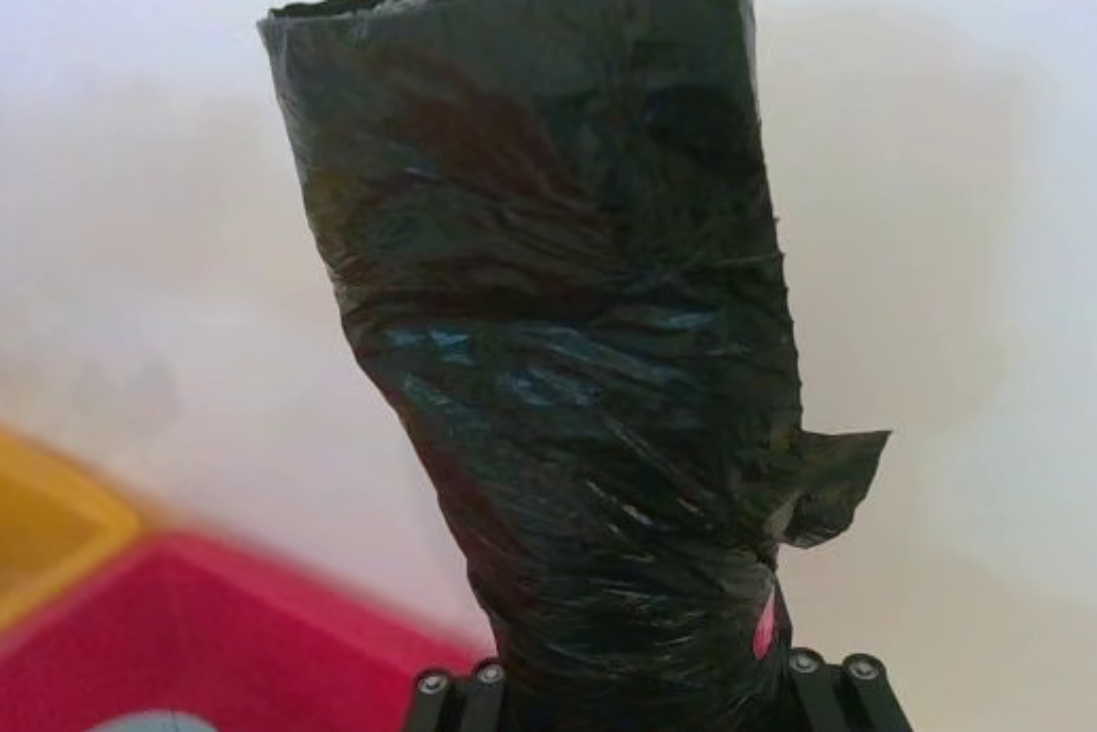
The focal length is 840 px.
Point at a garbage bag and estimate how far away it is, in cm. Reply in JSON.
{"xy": [529, 145], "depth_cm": 7.4}
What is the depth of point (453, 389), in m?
0.090
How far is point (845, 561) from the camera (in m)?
0.221
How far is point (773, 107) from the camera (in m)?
0.173
